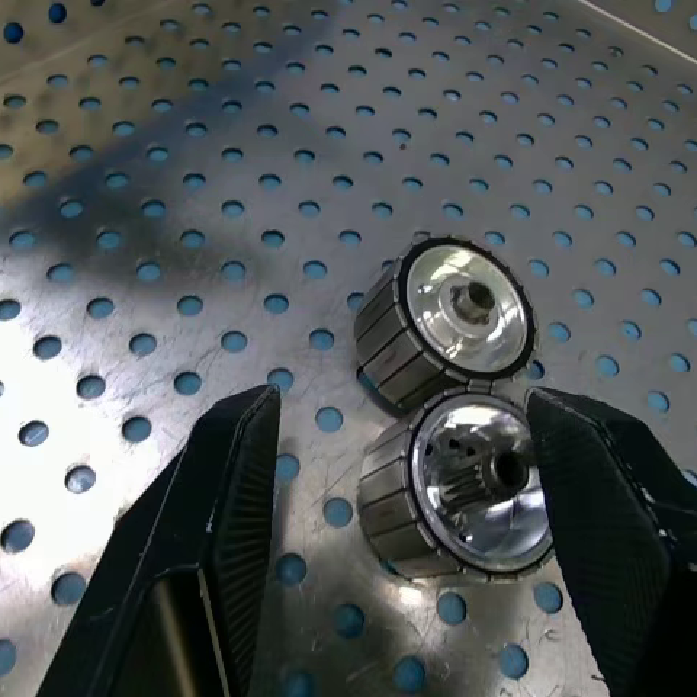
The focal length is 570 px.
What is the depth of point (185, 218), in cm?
15.4
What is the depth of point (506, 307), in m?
0.128
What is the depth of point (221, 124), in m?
0.174
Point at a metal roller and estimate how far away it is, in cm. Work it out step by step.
Pixel: (450, 492)
Edges: (432, 399), (465, 578)
Apparent span = sqrt((465 - 432)^2 + (578 - 399)^2) = 182 px
Physical span: about 3.3 cm
Depth = focal length * physical span / apparent span = 570 * 3.3 / 182 = 10.3 cm
